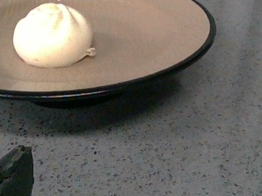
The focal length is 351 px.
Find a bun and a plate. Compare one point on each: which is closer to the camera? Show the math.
Bun: pixel (53, 36), depth ≈ 23.5 cm
Plate: pixel (148, 25), depth ≈ 30.8 cm
Comparison: 23.5 < 30.8
Answer: bun
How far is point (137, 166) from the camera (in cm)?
19.9
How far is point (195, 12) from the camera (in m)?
0.288
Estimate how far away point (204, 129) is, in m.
0.229
